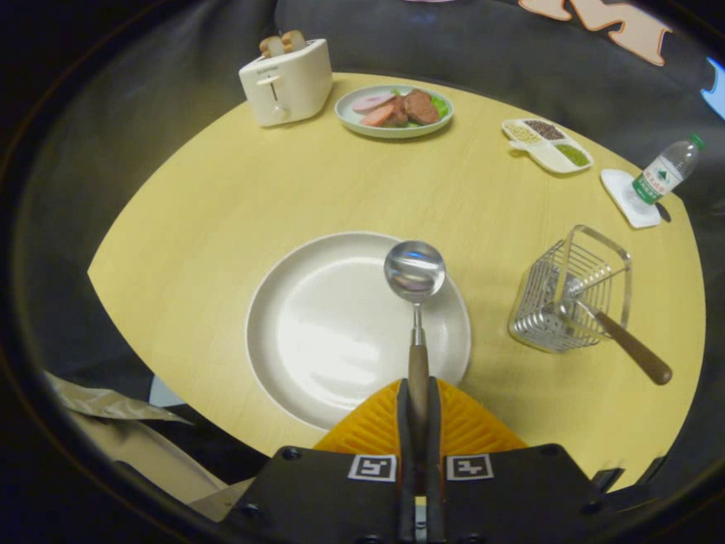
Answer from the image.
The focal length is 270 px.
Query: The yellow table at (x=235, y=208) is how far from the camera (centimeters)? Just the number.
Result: 35.4
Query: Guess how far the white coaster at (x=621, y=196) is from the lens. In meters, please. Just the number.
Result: 0.288
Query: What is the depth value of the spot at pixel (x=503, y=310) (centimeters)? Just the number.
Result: 25.5
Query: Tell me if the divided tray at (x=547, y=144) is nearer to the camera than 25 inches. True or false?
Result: True
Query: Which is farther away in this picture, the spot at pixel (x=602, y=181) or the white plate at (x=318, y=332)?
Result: spot at pixel (x=602, y=181)
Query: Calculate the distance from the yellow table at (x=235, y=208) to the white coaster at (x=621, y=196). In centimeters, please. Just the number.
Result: 62.6
